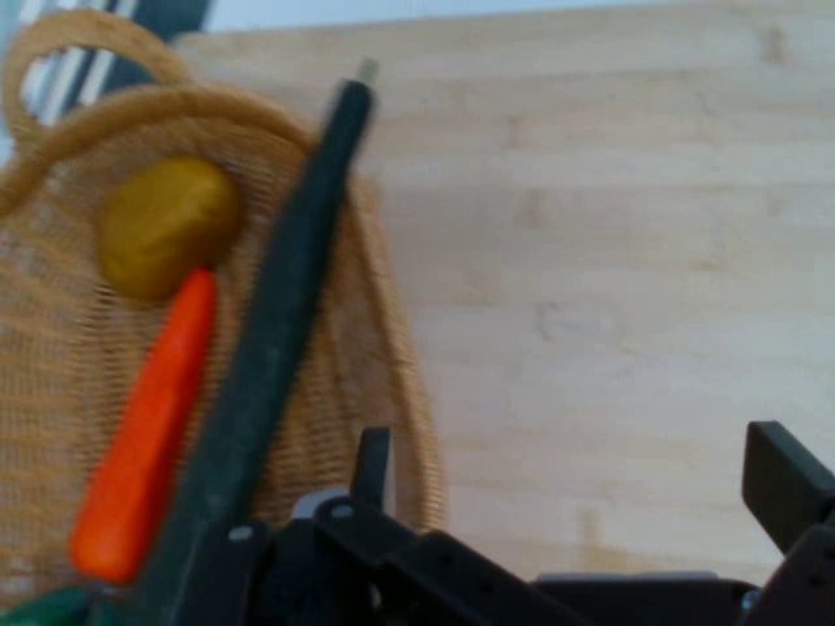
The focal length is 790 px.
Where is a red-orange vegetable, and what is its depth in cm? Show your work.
Location: (144, 429)
Endpoints: (96, 578), (213, 275)
Size in pixels = √((213 - 96)² + (578 - 275)²) = 325 px
Actual size ≈ 17.2 cm
Depth = focal length × actual size / size in pixels = 790 × 17.2 / 325 = 41.8 cm
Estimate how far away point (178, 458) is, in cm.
43.3
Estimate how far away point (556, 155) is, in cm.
45.7
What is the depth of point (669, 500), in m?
0.388
